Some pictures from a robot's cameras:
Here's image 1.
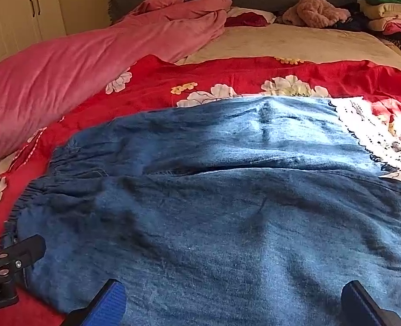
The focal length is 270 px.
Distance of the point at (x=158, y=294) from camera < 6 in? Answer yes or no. no
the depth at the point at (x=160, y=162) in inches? 12.2
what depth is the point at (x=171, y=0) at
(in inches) 50.4
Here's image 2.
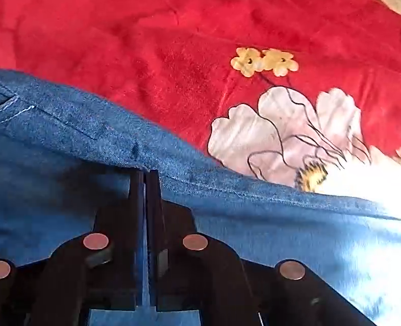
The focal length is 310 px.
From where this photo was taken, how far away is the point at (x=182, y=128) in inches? 8.0
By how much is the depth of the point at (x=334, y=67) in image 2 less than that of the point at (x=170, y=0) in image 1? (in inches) 41.2
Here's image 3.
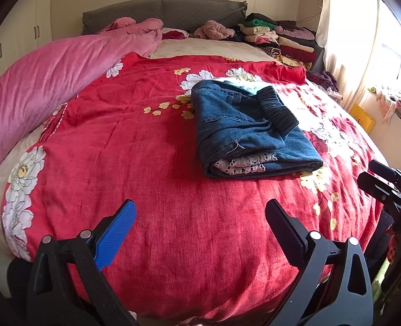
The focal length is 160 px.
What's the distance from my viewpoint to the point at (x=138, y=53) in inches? 22.0
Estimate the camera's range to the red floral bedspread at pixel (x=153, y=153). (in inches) 8.0
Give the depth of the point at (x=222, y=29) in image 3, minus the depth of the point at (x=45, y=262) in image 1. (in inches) 42.4
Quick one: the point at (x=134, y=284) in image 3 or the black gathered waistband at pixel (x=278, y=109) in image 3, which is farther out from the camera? black gathered waistband at pixel (x=278, y=109) in image 3
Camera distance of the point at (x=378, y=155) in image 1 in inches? 11.0
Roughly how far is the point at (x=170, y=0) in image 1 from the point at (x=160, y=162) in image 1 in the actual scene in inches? 52.3
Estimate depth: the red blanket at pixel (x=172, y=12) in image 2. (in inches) 9.8
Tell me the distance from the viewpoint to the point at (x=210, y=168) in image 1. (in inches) 10.9
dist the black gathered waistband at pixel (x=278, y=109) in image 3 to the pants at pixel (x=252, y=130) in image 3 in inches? 2.5
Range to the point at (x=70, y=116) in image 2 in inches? 4.6
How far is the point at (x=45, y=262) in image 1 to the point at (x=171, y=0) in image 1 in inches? 57.7
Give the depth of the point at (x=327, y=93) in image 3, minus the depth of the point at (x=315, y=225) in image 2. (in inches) 35.5
